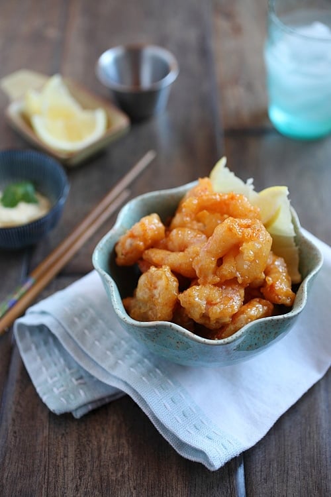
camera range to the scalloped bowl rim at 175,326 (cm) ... 49.8
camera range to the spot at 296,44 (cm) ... 72.1
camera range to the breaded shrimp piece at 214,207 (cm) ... 55.3
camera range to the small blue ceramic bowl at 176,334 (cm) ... 50.3
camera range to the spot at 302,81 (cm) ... 72.8
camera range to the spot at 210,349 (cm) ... 50.4
